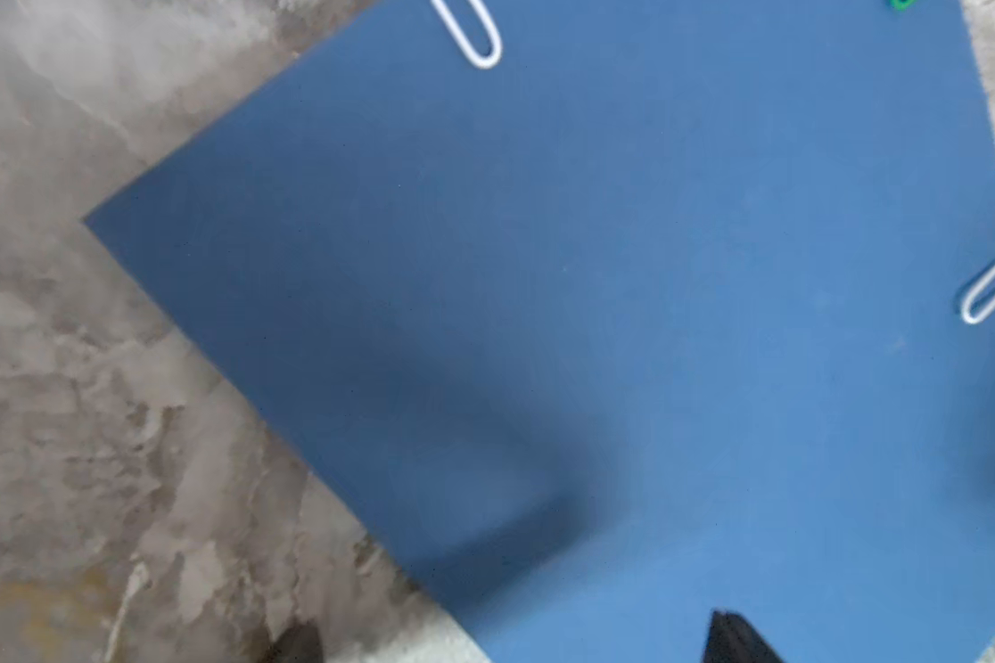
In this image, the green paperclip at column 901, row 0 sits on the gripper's right.
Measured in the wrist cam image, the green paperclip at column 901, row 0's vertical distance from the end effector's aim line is 8.5 cm up.
